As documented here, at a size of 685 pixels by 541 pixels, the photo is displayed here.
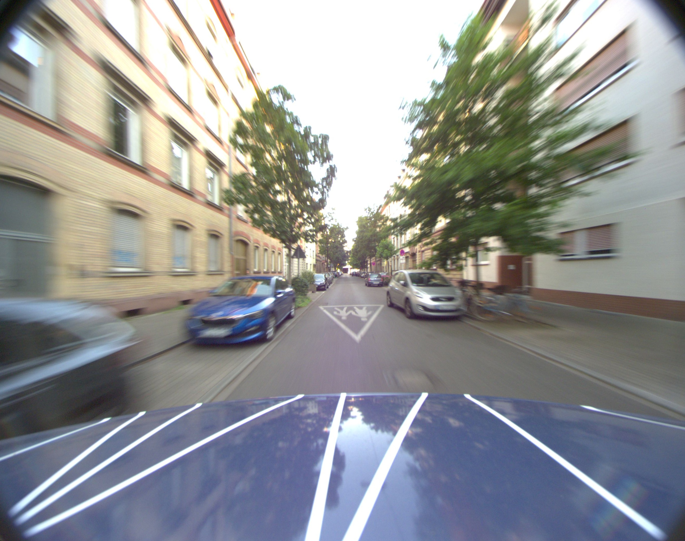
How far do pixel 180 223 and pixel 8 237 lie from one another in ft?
16.2

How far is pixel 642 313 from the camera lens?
22.3ft

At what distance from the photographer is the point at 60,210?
556 centimetres

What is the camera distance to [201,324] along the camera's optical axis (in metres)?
4.57

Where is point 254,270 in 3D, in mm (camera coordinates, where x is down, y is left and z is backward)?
(-230, 6628, -17865)

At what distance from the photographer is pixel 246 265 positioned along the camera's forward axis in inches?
637

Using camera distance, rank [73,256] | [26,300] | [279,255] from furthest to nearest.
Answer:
[279,255]
[73,256]
[26,300]

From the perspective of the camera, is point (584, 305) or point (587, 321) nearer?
point (587, 321)

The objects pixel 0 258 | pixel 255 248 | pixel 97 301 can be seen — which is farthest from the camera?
pixel 255 248

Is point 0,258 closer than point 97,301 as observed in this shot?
Yes

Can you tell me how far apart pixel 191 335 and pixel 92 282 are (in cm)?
411

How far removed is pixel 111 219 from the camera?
6955 mm

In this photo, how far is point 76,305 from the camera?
587 cm

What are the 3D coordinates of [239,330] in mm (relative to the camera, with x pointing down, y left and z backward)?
(1103, 2006, -4617)

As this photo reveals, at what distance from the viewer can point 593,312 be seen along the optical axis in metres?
8.15

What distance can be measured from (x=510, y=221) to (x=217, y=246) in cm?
1256

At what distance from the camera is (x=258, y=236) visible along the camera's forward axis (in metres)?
18.0

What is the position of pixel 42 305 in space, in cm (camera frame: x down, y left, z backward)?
(73, 675, -539)

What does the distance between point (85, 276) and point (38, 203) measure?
1814 millimetres

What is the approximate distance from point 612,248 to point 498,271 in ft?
19.1

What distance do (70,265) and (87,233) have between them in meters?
0.90

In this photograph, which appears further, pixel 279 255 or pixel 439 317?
pixel 279 255

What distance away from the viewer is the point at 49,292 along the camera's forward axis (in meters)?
5.46
